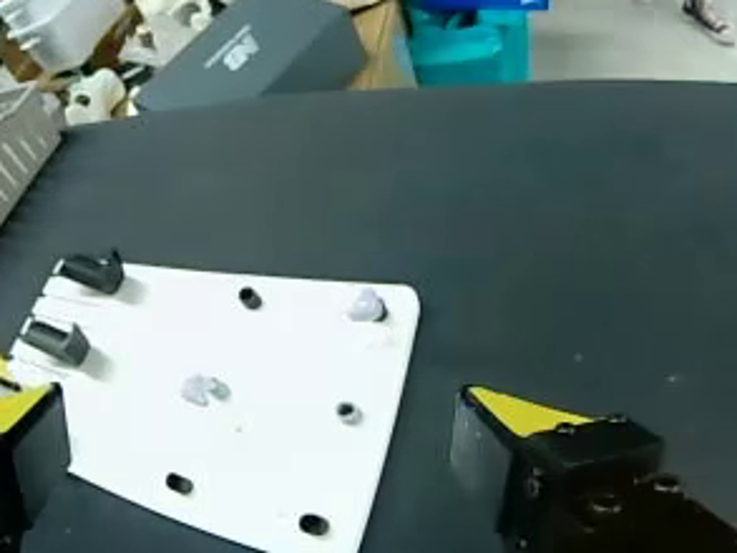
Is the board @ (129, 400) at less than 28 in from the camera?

Yep

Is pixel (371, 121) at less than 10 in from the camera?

Nope

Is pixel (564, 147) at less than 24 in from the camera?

Yep

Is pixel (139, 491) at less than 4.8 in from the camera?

Nope

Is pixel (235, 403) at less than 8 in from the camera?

Nope

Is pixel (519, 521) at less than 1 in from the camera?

Nope

